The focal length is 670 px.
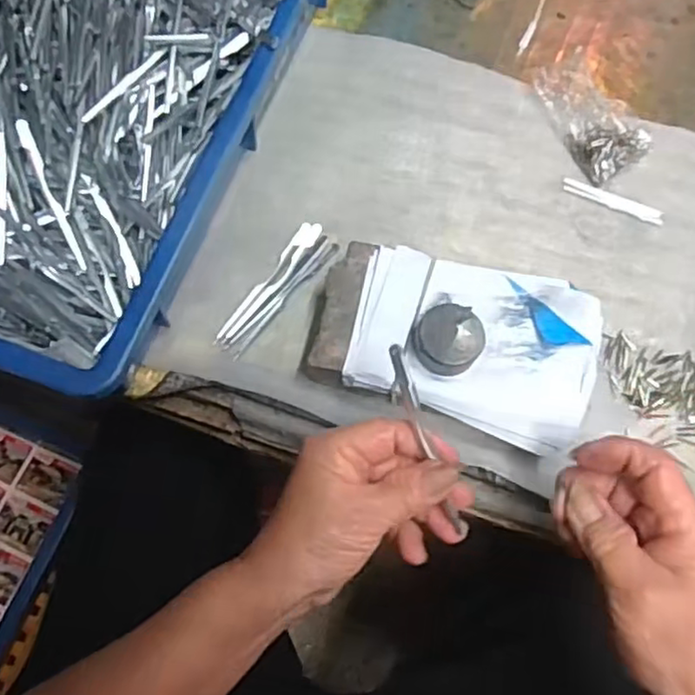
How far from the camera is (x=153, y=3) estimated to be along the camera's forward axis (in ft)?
1.41

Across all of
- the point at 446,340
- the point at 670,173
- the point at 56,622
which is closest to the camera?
the point at 446,340

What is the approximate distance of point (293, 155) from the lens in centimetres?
48.1

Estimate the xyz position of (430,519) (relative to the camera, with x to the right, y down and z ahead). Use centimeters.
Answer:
(4.2, 8.8, 35.3)

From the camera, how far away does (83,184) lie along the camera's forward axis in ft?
1.38

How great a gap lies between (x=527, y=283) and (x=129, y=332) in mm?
240

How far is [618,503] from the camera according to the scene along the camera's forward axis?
338 millimetres

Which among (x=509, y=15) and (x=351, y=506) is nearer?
(x=351, y=506)

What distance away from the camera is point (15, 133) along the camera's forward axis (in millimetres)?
409

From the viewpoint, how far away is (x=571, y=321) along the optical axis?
1.346ft

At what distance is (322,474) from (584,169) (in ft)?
1.03

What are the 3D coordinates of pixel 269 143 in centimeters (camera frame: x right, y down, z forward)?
(-5.8, -15.1, 48.2)

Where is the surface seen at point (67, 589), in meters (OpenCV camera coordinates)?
(-0.236, 0.201, 0.556)

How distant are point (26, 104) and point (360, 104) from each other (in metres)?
0.23

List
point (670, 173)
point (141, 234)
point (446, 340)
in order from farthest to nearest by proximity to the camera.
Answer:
point (670, 173)
point (141, 234)
point (446, 340)

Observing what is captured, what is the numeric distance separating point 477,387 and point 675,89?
0.31 metres

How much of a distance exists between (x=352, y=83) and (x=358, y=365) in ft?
0.77

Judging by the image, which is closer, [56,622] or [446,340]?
[446,340]

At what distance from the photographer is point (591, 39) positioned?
0.53 metres

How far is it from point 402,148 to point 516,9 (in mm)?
165

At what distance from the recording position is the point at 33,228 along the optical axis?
42.3 cm

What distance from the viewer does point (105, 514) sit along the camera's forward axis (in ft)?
1.89

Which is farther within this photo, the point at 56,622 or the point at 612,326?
the point at 56,622
